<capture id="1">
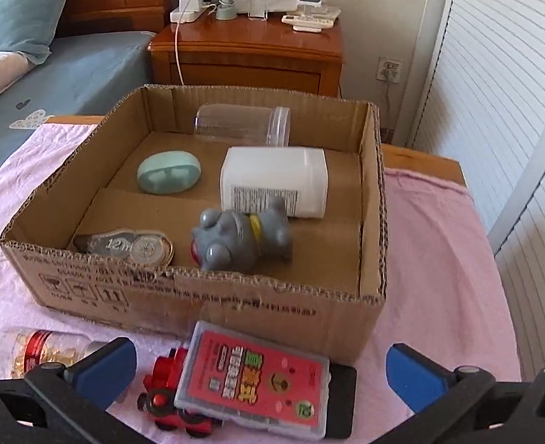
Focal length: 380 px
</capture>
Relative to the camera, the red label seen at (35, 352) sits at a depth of 20 centimeters.
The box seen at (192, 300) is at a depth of 22 centimeters.
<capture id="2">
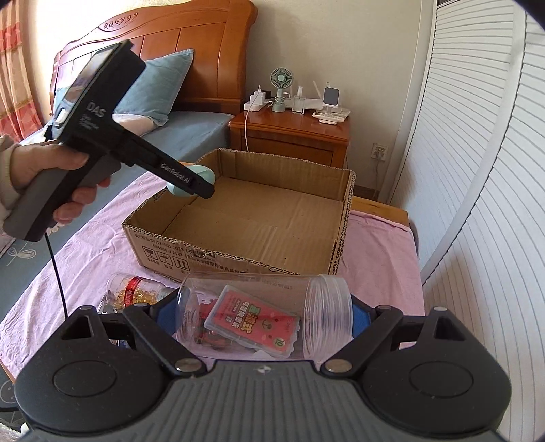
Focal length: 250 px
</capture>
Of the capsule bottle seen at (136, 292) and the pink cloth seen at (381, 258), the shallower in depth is the capsule bottle.
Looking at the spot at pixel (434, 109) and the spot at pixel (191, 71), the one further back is the spot at pixel (191, 71).
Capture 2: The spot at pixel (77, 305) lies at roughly 27 centimeters from the camera.
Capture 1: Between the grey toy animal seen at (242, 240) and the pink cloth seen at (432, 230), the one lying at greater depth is the pink cloth.
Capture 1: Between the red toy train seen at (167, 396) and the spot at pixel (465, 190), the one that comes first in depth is the red toy train seen at (167, 396).
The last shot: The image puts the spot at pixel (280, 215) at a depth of 40 centimeters.
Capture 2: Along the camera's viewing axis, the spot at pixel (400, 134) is 110 centimeters out.
